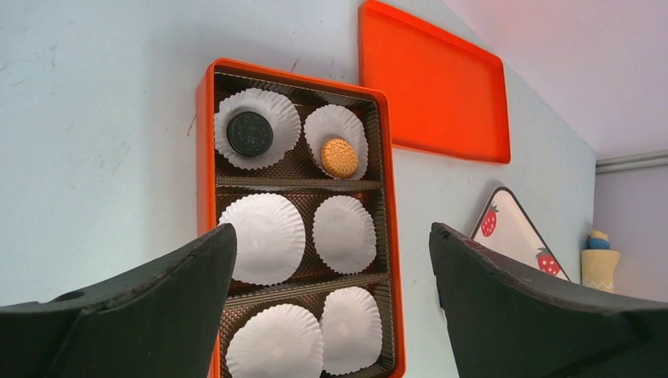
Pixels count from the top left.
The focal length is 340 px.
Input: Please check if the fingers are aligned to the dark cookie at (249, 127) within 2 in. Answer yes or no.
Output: no
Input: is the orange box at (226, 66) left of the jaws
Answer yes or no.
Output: yes
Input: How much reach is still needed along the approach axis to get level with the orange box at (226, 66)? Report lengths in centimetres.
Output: 19.5 cm
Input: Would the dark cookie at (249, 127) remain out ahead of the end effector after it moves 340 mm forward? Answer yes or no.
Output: no
